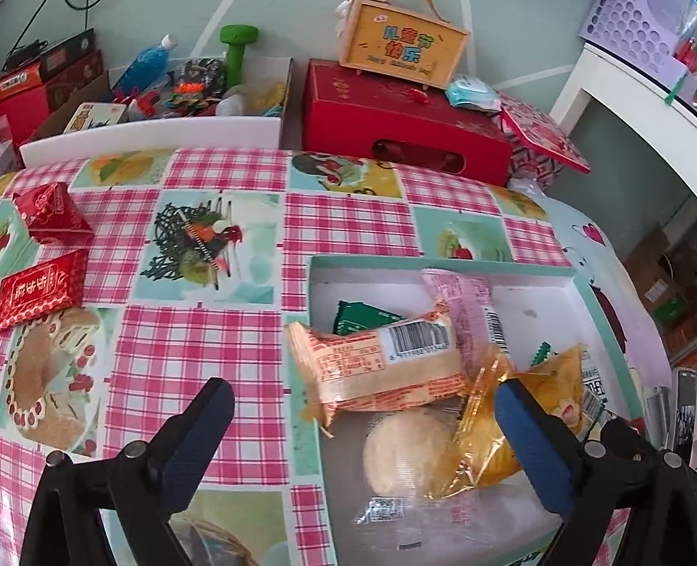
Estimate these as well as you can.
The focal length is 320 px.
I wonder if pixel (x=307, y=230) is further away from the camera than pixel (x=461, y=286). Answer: yes
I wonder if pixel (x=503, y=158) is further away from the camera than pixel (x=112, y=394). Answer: yes
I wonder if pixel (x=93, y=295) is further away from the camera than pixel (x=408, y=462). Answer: yes
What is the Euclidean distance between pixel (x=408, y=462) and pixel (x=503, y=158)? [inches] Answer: 19.4
